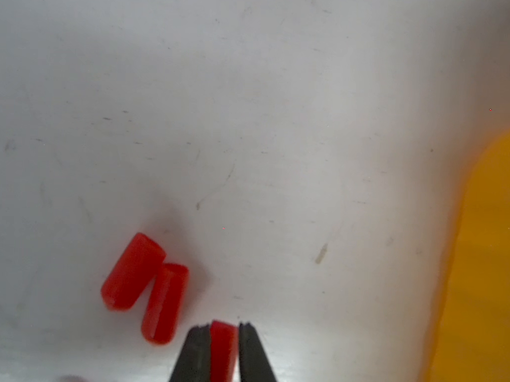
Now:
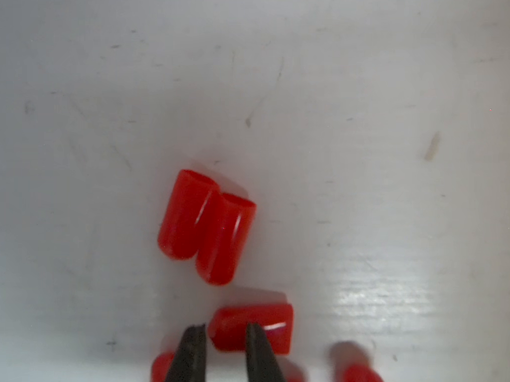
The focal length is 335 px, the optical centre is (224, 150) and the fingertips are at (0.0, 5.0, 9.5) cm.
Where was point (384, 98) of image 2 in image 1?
[296, 211]
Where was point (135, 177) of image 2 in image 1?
[92, 230]
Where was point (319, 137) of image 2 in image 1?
[247, 230]
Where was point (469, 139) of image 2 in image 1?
[345, 254]
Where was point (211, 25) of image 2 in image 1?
[186, 125]
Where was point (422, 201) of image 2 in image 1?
[309, 293]
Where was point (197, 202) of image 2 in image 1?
[145, 262]
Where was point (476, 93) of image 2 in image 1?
[352, 222]
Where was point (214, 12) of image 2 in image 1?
[191, 117]
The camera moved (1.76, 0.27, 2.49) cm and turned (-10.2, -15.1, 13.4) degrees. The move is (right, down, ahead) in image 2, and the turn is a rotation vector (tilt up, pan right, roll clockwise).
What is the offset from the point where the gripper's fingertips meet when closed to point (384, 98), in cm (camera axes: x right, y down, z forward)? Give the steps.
Match in image 1: (296, 211)
Lens distortion: small, but non-square pixels can throw off triangulation
Depth ≈ 9.0 cm
Right of the camera = (x - centre x) × depth / focal length = (384 - 224) × 9.0 / 335 = 4.3 cm
Down from the camera = (y - centre y) × depth / focal length = (98 - 150) × 9.0 / 335 = -1.4 cm
Offset = (right, down, depth) - fingertips = (4.3, -1.4, 9.0) - (0.0, 5.0, 9.5) = (4.3, -6.4, -0.5) cm
Would the fingertips close on that exact spot? no
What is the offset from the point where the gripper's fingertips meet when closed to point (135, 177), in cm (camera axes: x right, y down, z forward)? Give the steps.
Match in image 1: (92, 230)
Lens distortion: small
With the camera's turn undone = (92, 230) rotated by (10.2, 15.1, -13.4) degrees = (201, 182)
Parallax in x = 201 - 135 = 66 px
Pixels from centre = 201 - 224 = -23 px
Depth = (focal length × move right - pixels from centre × move ahead) / parallax = (335 × 1.76 - (-23) × 2.49) / 66 = (589.6 - (-57.27)) / 66 = 646.87 / 66 = 9.8 cm
Right of the camera = (x - centre x) × depth / focal length = (135 - 224) × 9.8 / 335 = -2.6 cm
Down from the camera = (y - centre y) × depth / focal length = (177 - 150) × 9.8 / 335 = 0.8 cm
Offset = (right, down, depth) - fingertips = (-2.6, 0.8, 9.8) - (0.0, 5.0, 9.5) = (-2.6, -4.2, 0.3) cm
Would the fingertips close on that exact spot? no
